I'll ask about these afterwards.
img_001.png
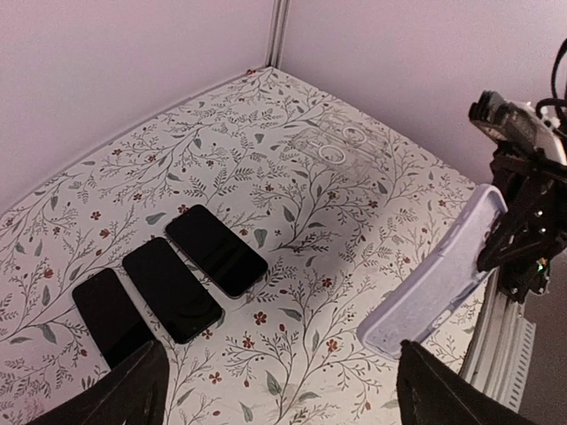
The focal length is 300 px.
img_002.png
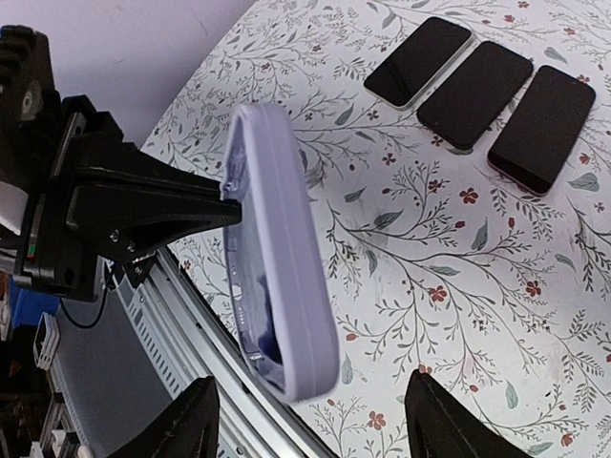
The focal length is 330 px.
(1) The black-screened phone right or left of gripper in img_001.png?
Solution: Left
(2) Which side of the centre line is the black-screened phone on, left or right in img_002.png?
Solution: Right
